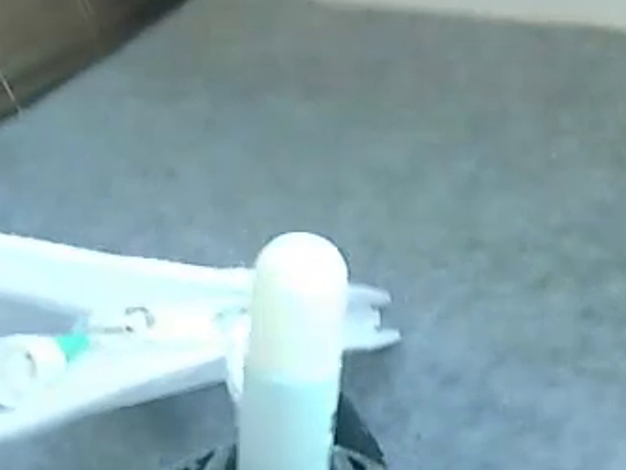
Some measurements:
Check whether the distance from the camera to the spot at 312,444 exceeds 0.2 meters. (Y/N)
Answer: N
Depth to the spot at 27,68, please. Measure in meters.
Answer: Around 0.697 meters
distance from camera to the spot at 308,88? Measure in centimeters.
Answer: Around 54.6 centimeters
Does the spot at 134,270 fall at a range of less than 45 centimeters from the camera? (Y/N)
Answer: Y
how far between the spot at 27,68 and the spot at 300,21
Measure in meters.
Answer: Around 0.229 meters
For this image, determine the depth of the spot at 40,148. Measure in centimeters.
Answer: Around 58.9 centimeters
